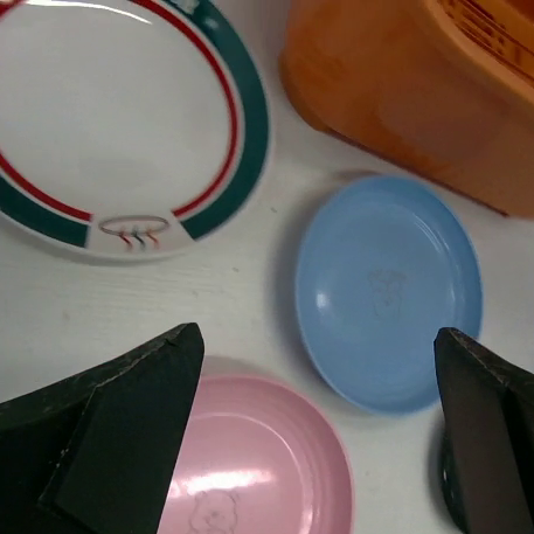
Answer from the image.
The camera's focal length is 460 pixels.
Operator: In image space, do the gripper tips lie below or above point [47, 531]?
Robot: In the photo, the gripper tips are above point [47, 531].
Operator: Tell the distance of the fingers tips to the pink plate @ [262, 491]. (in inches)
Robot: The fingertips are 8.8 in from the pink plate @ [262, 491].
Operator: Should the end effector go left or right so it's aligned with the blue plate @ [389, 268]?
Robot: Hmm, right.
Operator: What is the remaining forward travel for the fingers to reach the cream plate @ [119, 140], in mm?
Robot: 179 mm.
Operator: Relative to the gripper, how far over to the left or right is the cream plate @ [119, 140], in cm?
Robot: 13.5 cm left, approximately.
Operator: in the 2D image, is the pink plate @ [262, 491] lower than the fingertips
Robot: Yes.
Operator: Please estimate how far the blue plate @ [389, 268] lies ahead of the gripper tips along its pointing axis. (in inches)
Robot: Close to 7.4 in.
